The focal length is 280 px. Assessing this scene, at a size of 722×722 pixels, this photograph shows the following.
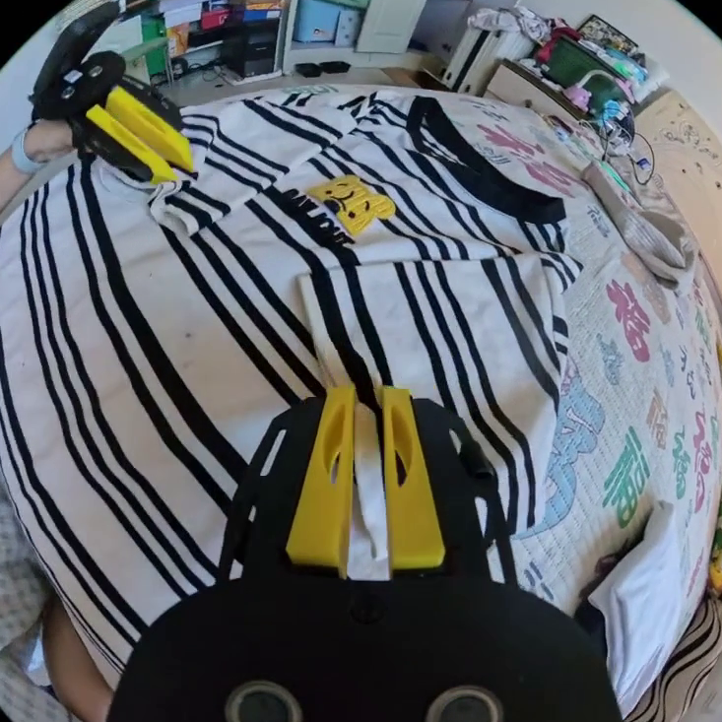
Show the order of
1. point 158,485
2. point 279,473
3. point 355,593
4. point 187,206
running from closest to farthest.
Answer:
point 355,593, point 279,473, point 158,485, point 187,206

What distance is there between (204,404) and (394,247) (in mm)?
186

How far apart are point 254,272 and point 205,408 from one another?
0.11 m

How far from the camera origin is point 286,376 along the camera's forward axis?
7.09 inches

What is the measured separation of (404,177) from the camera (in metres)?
0.27

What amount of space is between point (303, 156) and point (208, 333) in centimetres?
21.8

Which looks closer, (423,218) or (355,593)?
(355,593)

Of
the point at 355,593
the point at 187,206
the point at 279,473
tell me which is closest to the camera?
the point at 355,593

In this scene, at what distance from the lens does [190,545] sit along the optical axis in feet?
0.44

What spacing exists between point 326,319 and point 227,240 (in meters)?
0.12

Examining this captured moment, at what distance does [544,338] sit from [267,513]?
0.26 m

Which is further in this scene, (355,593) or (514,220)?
(514,220)

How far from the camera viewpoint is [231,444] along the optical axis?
0.16 m

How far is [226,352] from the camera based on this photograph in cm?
17.9

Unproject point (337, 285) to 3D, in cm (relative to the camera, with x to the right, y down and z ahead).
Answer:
(-1.7, -5.5, 19.8)

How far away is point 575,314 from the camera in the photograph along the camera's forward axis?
0.27 m

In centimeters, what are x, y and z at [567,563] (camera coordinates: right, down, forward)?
(20.0, 18.7, 17.0)

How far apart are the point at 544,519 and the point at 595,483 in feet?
0.28

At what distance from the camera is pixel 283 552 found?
55 mm

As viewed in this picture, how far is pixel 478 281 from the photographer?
22.9cm

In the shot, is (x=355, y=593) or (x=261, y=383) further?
(x=261, y=383)

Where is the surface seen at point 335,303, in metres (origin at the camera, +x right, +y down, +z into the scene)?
(-0.018, -0.041, 0.194)

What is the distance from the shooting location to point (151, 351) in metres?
0.17
